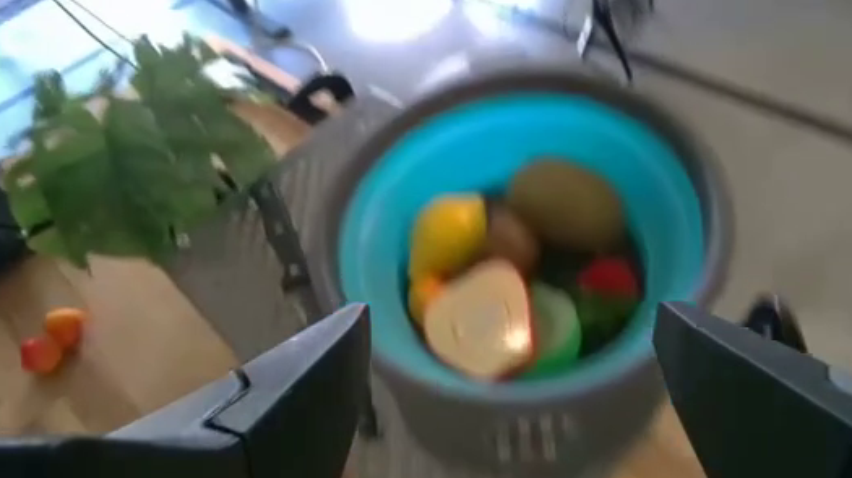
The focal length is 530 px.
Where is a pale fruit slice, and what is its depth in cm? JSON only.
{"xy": [479, 313], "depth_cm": 24.5}
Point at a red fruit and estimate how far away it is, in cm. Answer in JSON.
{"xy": [38, 349], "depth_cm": 47.6}
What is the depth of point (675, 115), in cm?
25.3
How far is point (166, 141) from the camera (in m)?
0.343
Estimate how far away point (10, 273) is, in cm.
56.6
